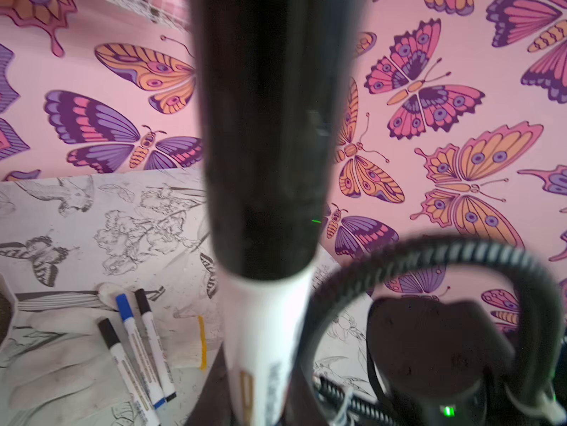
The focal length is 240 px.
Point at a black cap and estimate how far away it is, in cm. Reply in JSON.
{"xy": [105, 326], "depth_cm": 30.0}
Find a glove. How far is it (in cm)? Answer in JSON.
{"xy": [65, 377], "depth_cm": 25.8}
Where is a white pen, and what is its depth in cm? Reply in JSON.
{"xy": [142, 302], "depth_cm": 33.4}
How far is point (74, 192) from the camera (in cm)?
43.3
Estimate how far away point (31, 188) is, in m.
0.400
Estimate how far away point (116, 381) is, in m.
0.279
